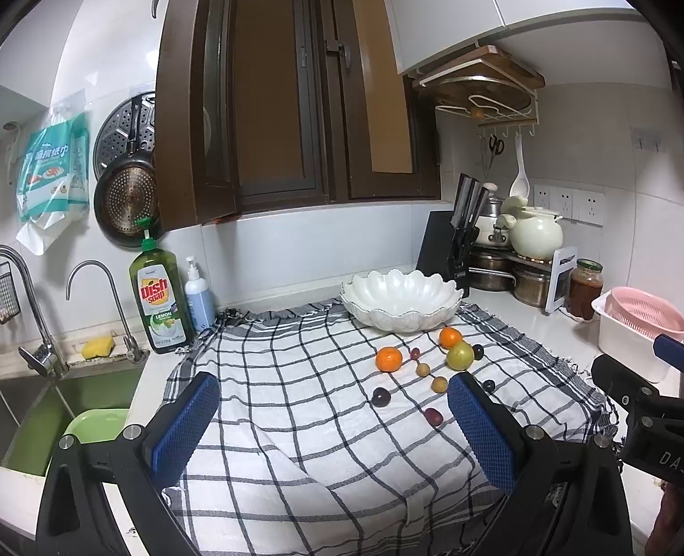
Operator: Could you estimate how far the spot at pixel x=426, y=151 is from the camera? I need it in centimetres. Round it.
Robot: Around 85 cm.
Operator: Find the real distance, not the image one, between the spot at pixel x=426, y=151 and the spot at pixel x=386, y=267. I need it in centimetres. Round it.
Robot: Around 44 cm.
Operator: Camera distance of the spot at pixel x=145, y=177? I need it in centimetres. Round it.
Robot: Around 46 cm.
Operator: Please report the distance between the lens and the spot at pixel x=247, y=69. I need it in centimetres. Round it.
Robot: Around 64 cm.
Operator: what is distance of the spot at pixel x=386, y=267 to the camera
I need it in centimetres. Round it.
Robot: Around 82 cm.
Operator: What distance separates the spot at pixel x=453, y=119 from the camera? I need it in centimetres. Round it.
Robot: Around 77 cm.
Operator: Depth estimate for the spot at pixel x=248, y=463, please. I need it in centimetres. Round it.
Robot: Around 26 cm.
